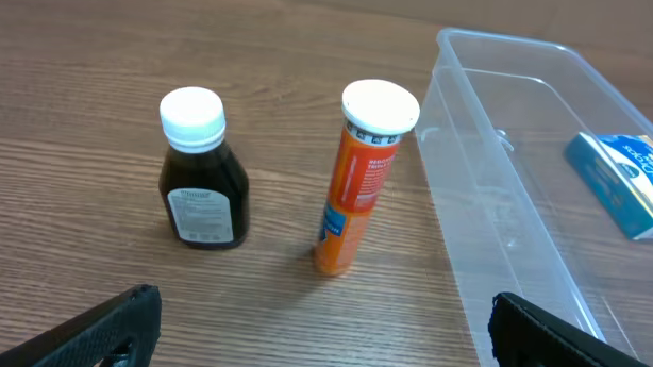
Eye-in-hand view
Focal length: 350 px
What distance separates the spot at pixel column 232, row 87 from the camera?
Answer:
roughly 36.5 cm
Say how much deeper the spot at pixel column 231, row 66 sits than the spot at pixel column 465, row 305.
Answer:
roughly 15.5 cm
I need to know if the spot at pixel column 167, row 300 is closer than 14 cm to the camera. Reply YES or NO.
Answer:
NO
